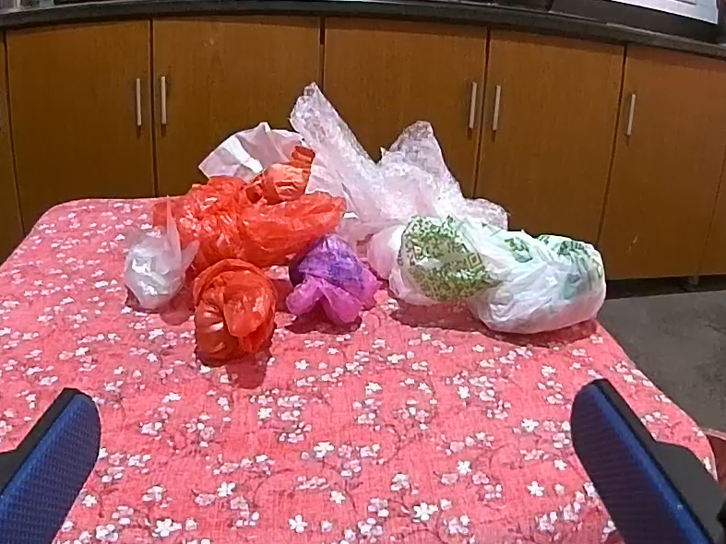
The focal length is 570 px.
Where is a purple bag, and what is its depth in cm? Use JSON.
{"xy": [332, 278], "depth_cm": 42.3}
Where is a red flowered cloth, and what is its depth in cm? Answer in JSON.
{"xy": [303, 486], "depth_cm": 28.3}
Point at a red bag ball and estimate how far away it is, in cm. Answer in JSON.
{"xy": [233, 308], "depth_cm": 35.1}
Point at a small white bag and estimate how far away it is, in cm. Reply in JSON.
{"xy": [157, 265], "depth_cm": 45.0}
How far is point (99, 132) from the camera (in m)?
1.219
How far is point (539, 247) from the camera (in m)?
0.431
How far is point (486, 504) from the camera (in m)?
0.270
